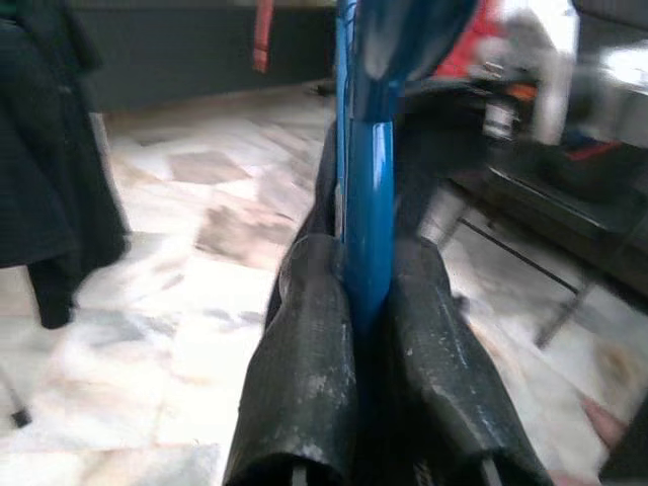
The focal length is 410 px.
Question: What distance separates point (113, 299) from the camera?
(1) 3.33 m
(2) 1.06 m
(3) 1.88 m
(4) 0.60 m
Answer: 2

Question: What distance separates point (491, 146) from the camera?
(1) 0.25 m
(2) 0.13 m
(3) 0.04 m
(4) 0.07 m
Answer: 1

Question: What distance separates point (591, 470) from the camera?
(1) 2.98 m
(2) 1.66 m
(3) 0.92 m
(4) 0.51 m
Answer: 3

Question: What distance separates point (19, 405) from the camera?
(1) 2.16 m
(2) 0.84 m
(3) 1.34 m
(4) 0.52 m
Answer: 2

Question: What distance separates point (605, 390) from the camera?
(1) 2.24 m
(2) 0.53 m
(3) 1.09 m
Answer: 3

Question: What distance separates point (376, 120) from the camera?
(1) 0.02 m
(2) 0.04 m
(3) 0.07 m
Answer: 3

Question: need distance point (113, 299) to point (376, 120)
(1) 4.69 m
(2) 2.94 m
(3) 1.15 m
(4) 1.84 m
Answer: 3

